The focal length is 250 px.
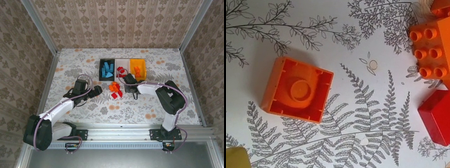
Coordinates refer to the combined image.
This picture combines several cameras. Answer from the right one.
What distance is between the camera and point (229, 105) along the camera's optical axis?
14.3 centimetres

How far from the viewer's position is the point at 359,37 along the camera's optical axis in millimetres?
180

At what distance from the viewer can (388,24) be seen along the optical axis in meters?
0.191

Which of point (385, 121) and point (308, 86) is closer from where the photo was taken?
point (308, 86)

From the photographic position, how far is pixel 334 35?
17.0 centimetres

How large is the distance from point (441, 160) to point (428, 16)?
136mm

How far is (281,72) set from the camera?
13.6 centimetres

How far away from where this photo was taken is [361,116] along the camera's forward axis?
0.600 feet

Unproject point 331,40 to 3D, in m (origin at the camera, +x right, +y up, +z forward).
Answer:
(-0.005, 0.030, 0.169)

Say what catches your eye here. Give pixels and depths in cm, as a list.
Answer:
- upturned orange lego (296, 90): 14.4 cm

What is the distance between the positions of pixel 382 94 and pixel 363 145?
42 mm

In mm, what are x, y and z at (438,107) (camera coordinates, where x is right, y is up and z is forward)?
(85, -20, 200)

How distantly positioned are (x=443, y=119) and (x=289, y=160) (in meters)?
0.129

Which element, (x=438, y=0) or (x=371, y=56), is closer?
(x=371, y=56)

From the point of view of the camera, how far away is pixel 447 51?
0.180 meters

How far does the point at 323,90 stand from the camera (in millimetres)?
150

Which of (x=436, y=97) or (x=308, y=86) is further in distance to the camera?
(x=436, y=97)

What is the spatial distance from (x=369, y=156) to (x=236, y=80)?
108 millimetres
